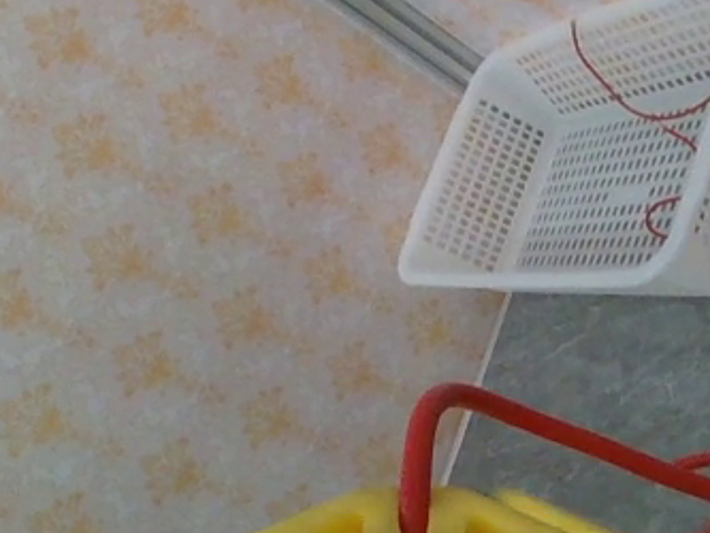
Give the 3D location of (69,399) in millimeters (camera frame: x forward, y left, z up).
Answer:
(695, 228, -106)

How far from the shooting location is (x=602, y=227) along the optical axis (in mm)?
728

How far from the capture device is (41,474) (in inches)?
26.95

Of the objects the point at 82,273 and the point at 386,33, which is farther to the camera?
the point at 386,33

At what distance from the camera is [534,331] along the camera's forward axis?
755 millimetres

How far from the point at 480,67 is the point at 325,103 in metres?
0.169

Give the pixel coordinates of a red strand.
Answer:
[694,459]

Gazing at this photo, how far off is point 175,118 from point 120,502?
0.327 metres

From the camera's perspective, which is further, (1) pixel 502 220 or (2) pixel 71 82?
(1) pixel 502 220

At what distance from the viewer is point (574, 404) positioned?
672 millimetres

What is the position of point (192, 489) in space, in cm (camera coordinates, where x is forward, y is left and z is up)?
(74.0, 13.7, -19.0)

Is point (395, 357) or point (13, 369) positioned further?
point (395, 357)

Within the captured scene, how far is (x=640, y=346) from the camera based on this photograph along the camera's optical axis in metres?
0.638

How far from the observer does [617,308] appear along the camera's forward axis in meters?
0.678

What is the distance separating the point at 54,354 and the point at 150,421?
96 mm

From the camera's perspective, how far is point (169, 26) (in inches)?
29.16

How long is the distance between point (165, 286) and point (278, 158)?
0.158 m

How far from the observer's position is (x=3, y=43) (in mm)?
678
